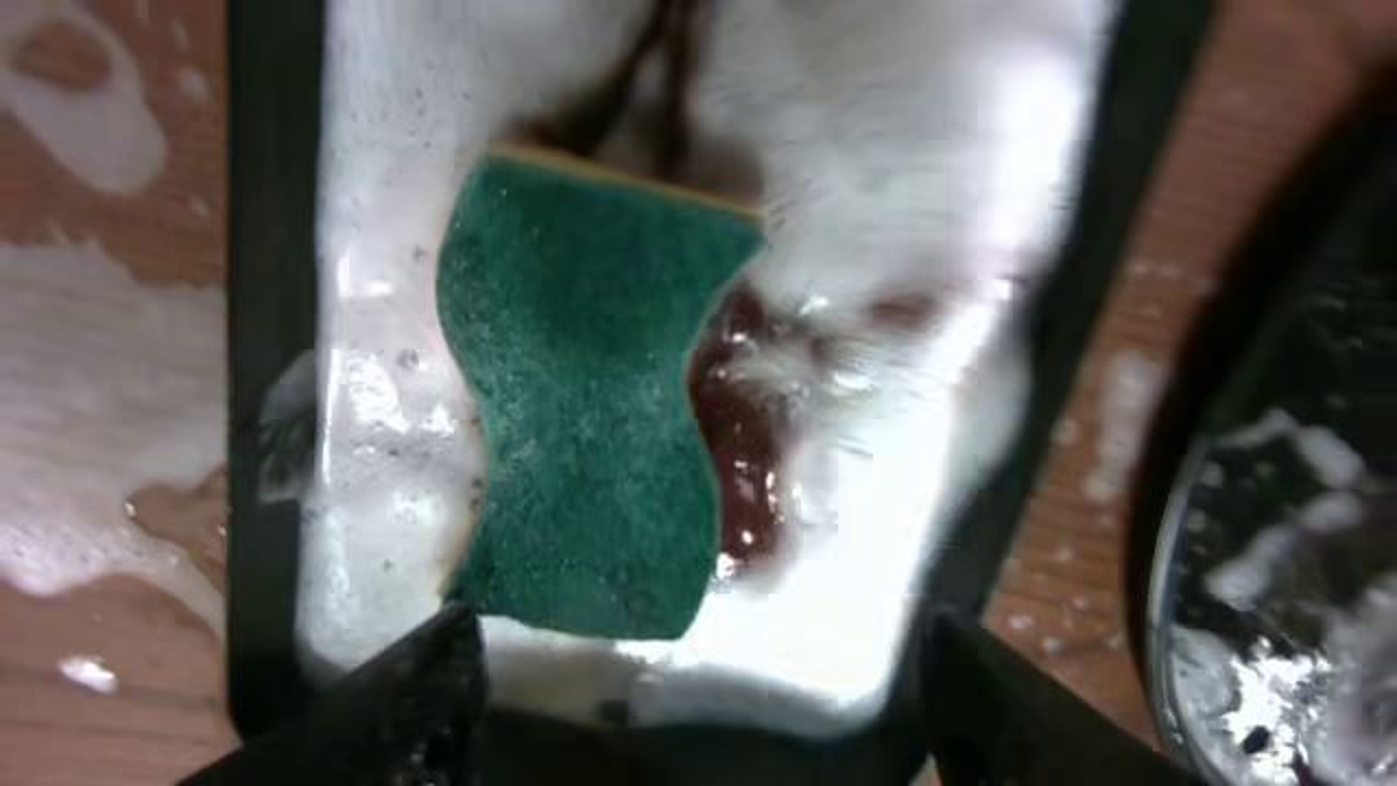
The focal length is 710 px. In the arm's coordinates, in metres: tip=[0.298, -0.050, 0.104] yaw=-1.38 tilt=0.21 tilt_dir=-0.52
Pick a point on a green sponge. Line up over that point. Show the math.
Green sponge: pixel (581, 405)
Spot straight below the gripper: (653, 433)
Gap right in the image ≈ -0.017 m
Gap up in the image ≈ 0.007 m
Image right, in the arm's axes = (cos(yaw), sin(yaw)) = (cos(-1.38), sin(-1.38)) = (0.190, -0.982)
Image up, in the arm's axes = (-sin(yaw), cos(yaw)) = (0.982, 0.190)
Move = gap right × image right + gap up × image up = -0.017 × (0.190, -0.982) + 0.007 × (0.982, 0.190) = (0.004, 0.018) m
Target = tip + move = (0.298, -0.050) + (0.004, 0.018) = (0.302, -0.032) m
Length of the move = √(0.004² + 0.018²) = 0.018 m
Already lined up (within 0.02 m)? 0.018 < 0.02, so yes
